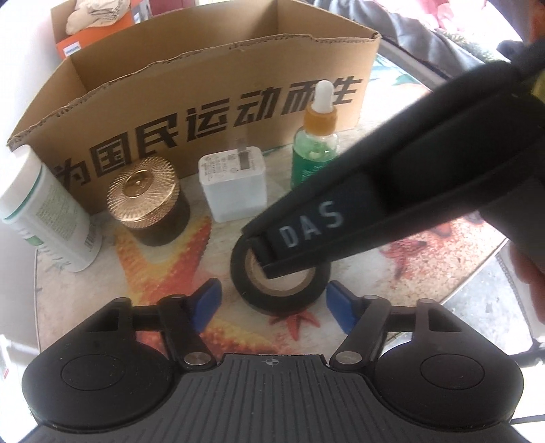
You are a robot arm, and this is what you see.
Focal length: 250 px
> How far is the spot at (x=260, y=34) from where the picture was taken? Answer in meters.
It's about 0.288 meters away.
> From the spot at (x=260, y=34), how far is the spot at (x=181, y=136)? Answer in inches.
approx 9.5 inches
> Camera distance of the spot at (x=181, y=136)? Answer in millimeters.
The spot at (x=181, y=136) sits about 170 millimeters away.
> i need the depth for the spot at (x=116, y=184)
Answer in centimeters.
15.4 centimeters or so.
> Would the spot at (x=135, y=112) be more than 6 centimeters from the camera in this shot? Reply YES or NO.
YES
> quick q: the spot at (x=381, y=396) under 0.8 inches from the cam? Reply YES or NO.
NO
